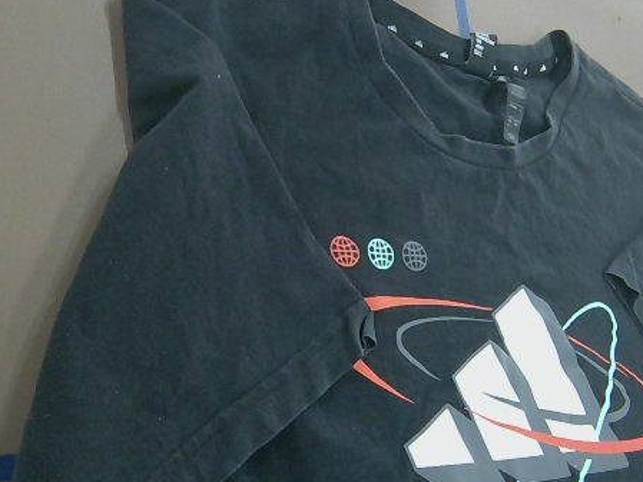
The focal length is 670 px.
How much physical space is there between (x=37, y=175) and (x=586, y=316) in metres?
0.34

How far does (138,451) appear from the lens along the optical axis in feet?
0.84

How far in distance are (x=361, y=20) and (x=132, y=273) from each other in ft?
0.69

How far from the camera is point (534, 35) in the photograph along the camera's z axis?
0.51m

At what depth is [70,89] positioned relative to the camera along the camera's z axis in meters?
0.31

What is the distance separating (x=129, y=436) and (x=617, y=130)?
1.411 feet

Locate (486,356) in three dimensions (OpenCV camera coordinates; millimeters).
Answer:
(94, 66, 379)

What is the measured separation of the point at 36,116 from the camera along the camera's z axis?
294mm

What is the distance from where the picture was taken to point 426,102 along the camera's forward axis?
1.367ft

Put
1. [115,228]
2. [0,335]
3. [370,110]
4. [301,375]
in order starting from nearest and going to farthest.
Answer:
[0,335], [115,228], [301,375], [370,110]

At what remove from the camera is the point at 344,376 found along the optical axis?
330 mm

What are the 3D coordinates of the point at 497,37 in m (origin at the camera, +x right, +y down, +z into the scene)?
(0.121, -0.139, 0.464)

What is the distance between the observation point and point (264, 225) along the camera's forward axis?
0.33m

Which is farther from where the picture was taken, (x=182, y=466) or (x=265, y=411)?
(x=265, y=411)

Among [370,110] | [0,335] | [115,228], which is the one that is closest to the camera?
[0,335]

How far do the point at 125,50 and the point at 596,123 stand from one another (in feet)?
1.15

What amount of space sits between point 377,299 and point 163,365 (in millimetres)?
125

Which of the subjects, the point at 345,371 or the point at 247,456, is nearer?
the point at 247,456

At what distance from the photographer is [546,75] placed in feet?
1.62

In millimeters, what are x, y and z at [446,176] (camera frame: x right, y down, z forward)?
(75, -39, 403)

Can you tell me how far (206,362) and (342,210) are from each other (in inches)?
4.65

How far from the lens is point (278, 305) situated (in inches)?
12.60

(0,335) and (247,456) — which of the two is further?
(247,456)
